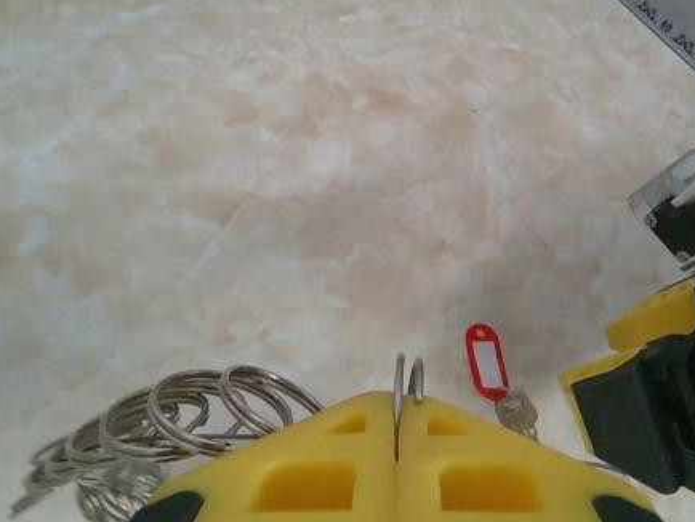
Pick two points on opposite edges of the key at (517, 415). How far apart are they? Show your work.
Real size ≈ 2.5 cm
Edges: (497, 415), (537, 415)
Size in pixels = 537 − 497 = 40 px
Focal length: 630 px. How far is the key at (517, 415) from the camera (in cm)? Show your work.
Depth = focal length × real size / size in pixels = 630 × 2.5 / 40 = 39.4 cm
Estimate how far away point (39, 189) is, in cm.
36.7
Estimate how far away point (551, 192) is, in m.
0.484
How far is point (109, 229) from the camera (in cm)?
36.6
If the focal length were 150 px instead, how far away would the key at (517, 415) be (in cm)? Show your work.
Depth = focal length × real size / size in pixels = 150 × 2.5 / 40 = 9.4 cm
